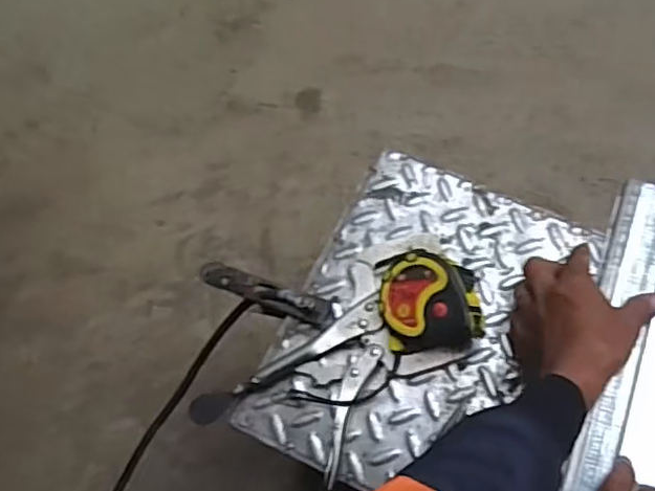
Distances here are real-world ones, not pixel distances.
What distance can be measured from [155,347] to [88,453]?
0.160 m

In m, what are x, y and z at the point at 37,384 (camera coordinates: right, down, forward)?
(-0.380, 0.193, 0.942)

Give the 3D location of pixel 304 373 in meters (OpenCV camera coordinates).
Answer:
(-0.016, 0.114, 0.577)

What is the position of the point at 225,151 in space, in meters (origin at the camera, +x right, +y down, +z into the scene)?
(-0.142, -0.136, 1.041)

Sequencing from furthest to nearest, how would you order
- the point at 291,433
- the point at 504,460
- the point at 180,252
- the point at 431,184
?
the point at 180,252
the point at 431,184
the point at 291,433
the point at 504,460

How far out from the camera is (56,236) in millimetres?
1045

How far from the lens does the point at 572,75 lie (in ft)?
3.265

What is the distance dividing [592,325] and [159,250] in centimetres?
70.2

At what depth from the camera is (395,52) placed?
1.054 metres

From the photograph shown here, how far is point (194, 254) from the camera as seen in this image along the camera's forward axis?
39.12 inches

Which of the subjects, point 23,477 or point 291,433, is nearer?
point 291,433

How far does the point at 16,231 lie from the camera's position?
1.059 meters

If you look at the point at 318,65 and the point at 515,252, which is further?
the point at 318,65

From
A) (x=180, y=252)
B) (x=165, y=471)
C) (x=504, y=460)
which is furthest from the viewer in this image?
(x=180, y=252)

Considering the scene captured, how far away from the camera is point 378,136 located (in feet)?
3.324

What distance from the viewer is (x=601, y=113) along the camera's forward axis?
3.144 ft

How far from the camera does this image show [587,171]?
36.95 inches

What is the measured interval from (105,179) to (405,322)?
668 millimetres

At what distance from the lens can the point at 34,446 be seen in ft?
2.967

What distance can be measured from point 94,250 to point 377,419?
2.004ft

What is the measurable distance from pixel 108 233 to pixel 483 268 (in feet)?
2.075

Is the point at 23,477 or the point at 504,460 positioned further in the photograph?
the point at 23,477

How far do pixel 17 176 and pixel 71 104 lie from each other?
5.41 inches
